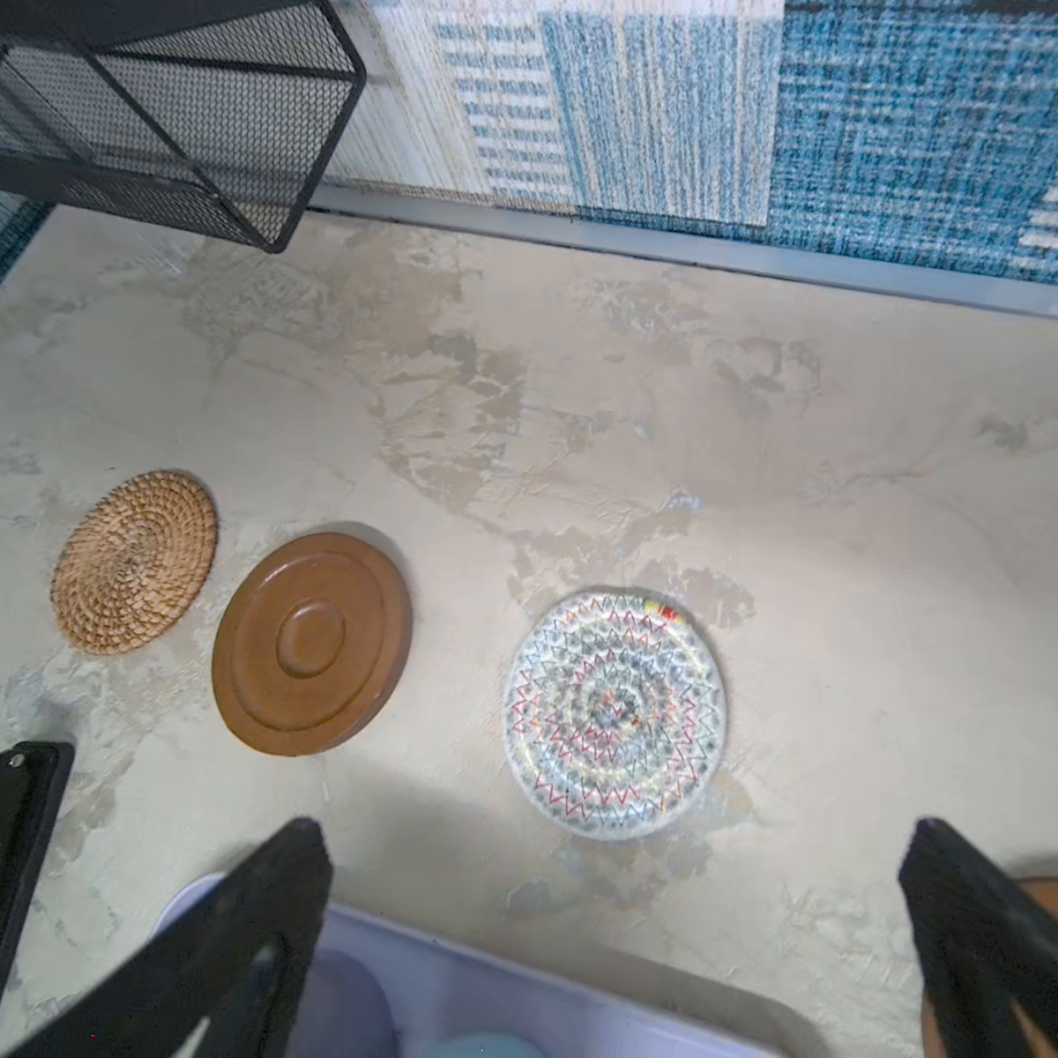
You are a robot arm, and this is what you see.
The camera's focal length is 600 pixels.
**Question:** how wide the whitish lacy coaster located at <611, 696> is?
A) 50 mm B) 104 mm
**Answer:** B

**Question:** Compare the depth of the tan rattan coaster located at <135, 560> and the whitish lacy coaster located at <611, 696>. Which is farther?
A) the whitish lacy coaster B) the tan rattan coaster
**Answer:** B

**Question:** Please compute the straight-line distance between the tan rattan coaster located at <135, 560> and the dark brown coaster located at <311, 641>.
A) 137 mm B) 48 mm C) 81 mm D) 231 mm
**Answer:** A

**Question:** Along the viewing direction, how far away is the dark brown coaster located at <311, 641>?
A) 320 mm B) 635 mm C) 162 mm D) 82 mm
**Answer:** A

